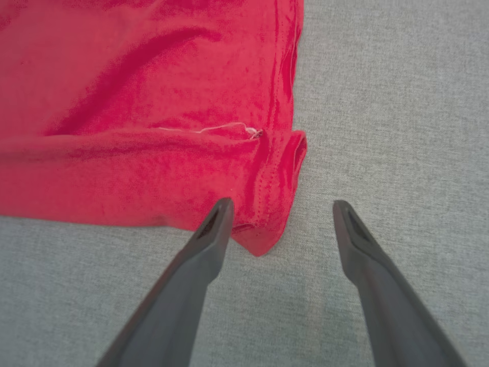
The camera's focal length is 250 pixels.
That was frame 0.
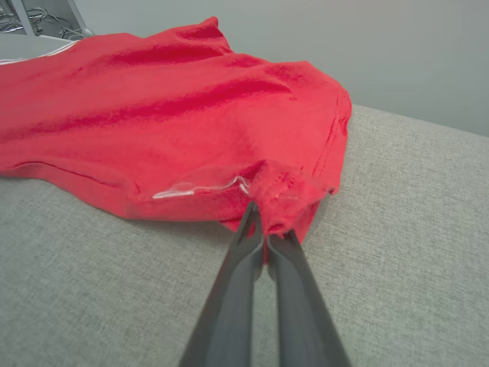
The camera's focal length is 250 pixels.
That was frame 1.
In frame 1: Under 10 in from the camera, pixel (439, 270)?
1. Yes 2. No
1
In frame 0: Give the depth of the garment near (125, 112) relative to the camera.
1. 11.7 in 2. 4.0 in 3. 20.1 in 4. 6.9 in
4
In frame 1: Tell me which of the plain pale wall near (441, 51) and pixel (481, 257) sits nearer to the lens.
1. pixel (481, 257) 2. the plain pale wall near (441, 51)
1
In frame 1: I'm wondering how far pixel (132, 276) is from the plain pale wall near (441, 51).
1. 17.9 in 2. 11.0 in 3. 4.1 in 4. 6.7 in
1
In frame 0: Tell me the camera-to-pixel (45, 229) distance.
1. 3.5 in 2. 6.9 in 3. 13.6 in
2
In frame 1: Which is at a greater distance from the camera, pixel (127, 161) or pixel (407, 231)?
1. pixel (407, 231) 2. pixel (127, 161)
2
